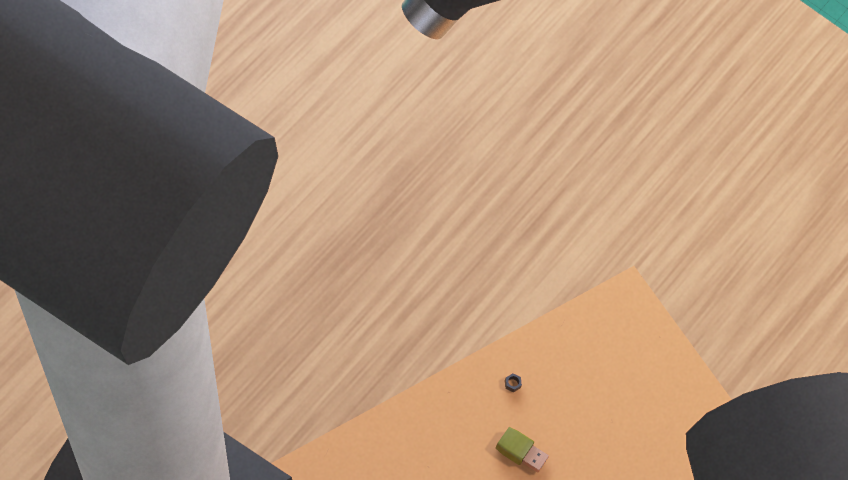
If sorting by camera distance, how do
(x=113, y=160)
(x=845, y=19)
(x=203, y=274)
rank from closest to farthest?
(x=113, y=160)
(x=203, y=274)
(x=845, y=19)

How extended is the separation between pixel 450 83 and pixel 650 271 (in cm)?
18.4

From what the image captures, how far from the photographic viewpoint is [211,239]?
88.2cm

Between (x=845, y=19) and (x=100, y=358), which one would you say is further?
(x=845, y=19)

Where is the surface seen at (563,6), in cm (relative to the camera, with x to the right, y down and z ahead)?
(9.5, -15.8, 167.0)

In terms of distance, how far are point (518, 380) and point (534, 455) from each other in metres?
0.052

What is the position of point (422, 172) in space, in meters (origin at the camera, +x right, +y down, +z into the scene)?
(-0.001, -0.044, 1.596)

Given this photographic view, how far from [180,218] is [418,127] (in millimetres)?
786

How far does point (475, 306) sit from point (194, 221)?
0.720 meters

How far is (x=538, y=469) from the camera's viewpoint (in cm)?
150.1

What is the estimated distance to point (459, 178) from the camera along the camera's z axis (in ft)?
5.242

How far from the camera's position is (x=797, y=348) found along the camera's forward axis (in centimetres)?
157.1

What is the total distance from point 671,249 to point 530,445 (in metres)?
0.176

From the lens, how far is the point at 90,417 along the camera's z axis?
1.062 metres

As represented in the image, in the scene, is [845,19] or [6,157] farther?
[845,19]

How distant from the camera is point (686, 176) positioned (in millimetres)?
1620

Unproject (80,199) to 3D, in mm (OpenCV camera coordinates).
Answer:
(-117, -14, 837)

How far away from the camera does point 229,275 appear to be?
1.545m

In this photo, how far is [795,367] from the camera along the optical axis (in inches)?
61.58

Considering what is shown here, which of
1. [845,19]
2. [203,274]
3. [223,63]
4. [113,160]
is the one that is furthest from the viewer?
[845,19]

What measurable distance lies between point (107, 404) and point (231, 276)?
1.683 ft

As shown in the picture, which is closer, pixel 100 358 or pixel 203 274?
pixel 203 274

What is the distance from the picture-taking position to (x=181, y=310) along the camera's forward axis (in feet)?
2.958
